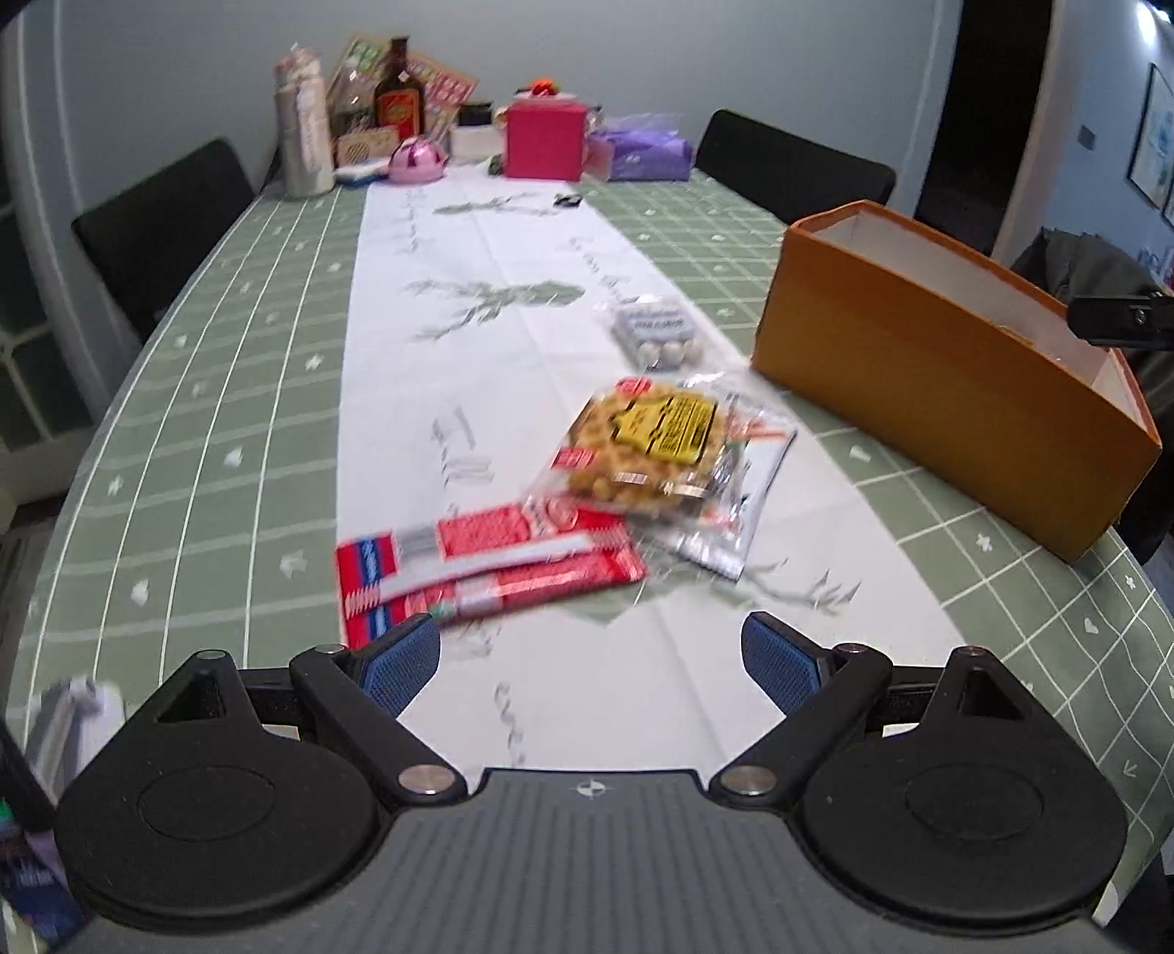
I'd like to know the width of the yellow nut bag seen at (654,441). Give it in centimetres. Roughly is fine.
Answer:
~9 centimetres
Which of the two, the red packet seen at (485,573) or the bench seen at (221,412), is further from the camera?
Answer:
The bench
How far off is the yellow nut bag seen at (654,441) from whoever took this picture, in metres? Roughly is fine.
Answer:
~0.27 metres
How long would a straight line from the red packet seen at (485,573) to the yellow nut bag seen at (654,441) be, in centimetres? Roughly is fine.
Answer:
~10 centimetres
